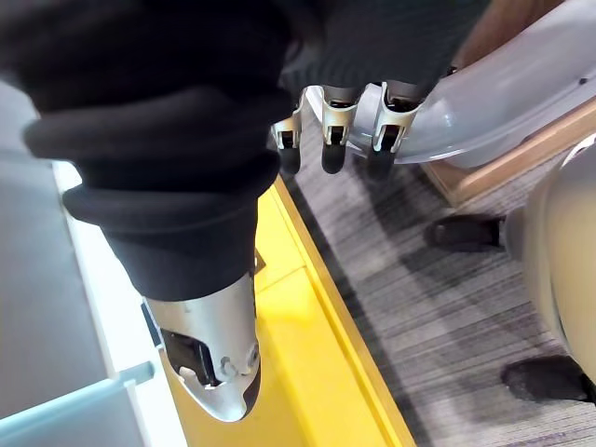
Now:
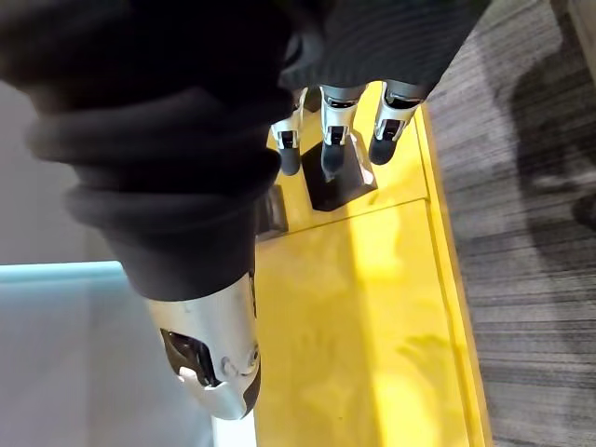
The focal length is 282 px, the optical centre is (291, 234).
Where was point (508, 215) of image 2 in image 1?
[383, 254]
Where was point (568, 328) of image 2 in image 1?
[455, 340]
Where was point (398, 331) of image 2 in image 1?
[312, 403]
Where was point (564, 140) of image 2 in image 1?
[397, 188]
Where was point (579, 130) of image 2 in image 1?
[405, 179]
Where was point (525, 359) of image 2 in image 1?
[436, 378]
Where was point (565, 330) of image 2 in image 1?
[454, 342]
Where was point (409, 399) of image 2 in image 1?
out of view
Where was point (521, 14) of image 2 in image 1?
hidden
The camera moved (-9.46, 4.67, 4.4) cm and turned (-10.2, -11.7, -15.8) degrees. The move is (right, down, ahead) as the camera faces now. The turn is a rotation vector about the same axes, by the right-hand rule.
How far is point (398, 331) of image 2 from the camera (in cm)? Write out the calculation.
Same point in image 1: (312, 403)
Lens distortion: small
Without the rotation = (312, 403) rotated by (10.2, 11.7, 15.8) degrees = (329, 351)
Disparity in x = 329 - 398 = -69 px
Pixels from centre = 329 - 291 = 38 px
Depth = (focal length * move right - pixels from centre * move ahead) / disparity = (282 * (-9.46) - 38 * 4.4) / (-69) = (-2667.72 - 167.2) / (-69) = -2834.92 / (-69) = 41.1 cm
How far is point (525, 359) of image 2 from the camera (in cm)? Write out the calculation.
Same point in image 1: (436, 378)
Lens distortion: small
Without the rotation = (436, 378) rotated by (10.2, 11.7, 15.8) degrees = (458, 374)
Disparity in x = 458 - 525 = -67 px
Pixels from centre = 458 - 291 = 167 px
Depth = (focal length * move right - pixels from centre * move ahead) / disparity = (282 * (-9.46) - 167 * 4.4) / (-67) = (-2667.72 - 734.8) / (-67) = -3402.52 / (-67) = 50.8 cm
